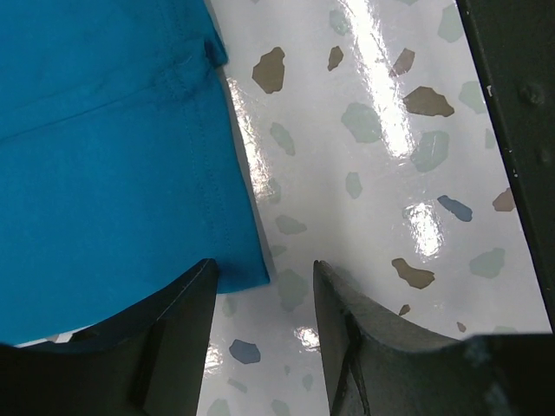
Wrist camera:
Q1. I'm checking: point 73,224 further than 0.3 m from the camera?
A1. nope

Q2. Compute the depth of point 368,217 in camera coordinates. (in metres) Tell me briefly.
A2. The picture puts point 368,217 at a depth of 0.150 m.

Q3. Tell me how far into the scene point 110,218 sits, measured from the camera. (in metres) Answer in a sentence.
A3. From where the picture was taken, point 110,218 is about 0.167 m away.

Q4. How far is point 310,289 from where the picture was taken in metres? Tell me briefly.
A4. The distance between the lens and point 310,289 is 0.157 m.

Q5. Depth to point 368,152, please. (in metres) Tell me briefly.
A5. Looking through the camera, point 368,152 is about 0.147 m away.

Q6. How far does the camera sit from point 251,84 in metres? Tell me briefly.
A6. The depth of point 251,84 is 0.152 m.

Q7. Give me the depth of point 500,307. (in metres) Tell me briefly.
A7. Point 500,307 lies at roughly 0.145 m from the camera.

